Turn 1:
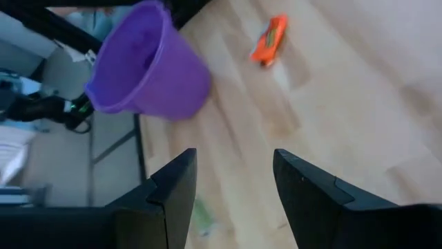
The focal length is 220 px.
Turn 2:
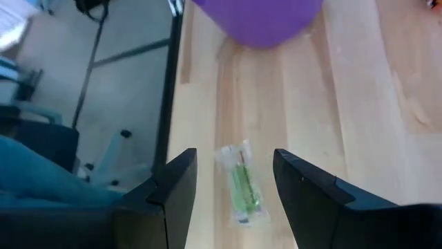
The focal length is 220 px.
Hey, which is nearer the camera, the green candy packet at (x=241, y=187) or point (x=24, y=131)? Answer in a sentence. Between the green candy packet at (x=241, y=187) and point (x=24, y=131), the one that comes first in depth is the green candy packet at (x=241, y=187).
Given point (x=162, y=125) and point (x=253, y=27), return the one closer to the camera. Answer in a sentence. Out of point (x=162, y=125) and point (x=253, y=27), closest to the camera is point (x=253, y=27).
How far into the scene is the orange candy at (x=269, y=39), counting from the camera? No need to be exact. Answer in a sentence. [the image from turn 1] Measured from the camera, the orange candy at (x=269, y=39) is 13 inches away.
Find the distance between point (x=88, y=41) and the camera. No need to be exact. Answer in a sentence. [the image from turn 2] From where the picture was taken, point (x=88, y=41) is about 90 inches away.
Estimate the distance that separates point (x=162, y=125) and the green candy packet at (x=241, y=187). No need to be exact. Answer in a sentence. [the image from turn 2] The estimated distance from the green candy packet at (x=241, y=187) to point (x=162, y=125) is 5 inches.
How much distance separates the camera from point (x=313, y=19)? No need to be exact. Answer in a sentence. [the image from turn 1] The z-distance from the camera to point (x=313, y=19) is 12 inches.
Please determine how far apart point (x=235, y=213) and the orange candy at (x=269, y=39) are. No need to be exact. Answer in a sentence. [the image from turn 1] Point (x=235, y=213) and the orange candy at (x=269, y=39) sit about 10 inches from each other.
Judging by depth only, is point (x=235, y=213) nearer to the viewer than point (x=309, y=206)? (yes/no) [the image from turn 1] No.
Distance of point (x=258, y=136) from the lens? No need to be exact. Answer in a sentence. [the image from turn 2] Along the camera's viewing axis, point (x=258, y=136) is 9 inches out.
